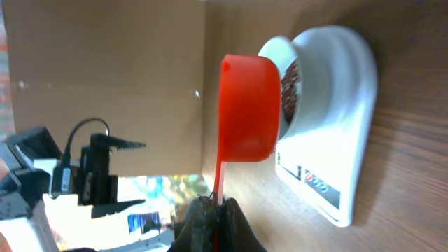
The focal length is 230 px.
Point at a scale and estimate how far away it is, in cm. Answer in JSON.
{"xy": [320, 144], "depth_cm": 26.7}
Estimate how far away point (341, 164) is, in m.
0.244
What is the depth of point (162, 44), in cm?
100.3
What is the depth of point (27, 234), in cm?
41.8
